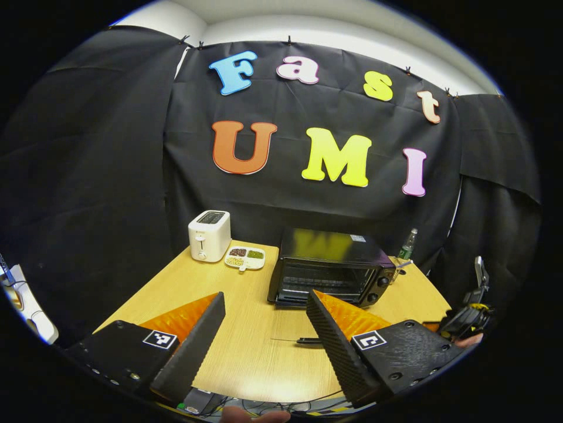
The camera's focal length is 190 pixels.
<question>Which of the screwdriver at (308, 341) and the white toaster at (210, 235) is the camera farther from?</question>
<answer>The white toaster</answer>
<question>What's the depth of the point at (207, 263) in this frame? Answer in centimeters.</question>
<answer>62.3 centimeters</answer>
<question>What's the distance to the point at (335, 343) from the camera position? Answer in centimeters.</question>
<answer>7.5 centimeters</answer>
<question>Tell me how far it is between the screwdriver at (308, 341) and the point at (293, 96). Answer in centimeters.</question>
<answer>106.3 centimeters</answer>
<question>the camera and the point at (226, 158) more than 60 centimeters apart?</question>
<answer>Yes</answer>
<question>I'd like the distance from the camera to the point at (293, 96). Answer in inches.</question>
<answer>29.7 inches</answer>
